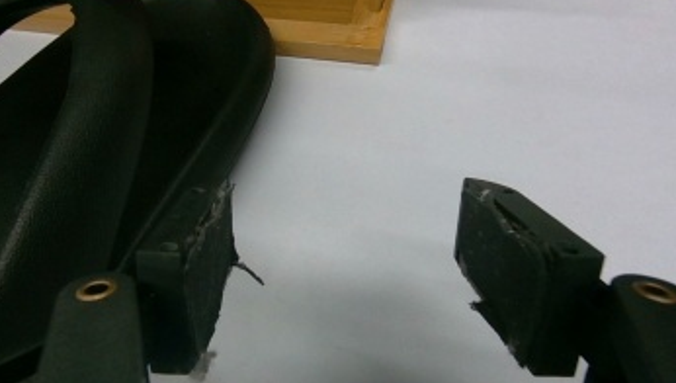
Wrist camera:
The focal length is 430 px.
Which one is more distant from the lens: the point at [454, 69] or the point at [514, 235]? the point at [454, 69]
Which one is more distant from the lens: the point at [47, 129] or the point at [522, 317]? the point at [47, 129]
Which one is more distant from the lens: the point at [247, 268] or the point at [260, 157]? the point at [260, 157]
Length of the straight line joining the point at [428, 159] and the point at [247, 268] (cm)? 8.6 cm
distance camera the point at [428, 159]
In cm, please. 17.9 cm
The point at [514, 235] from the point at [454, 69], distance (cm)? 15.5 cm
how far is it the point at [47, 129] to the point at [522, 317]
In cm, please. 17.5 cm
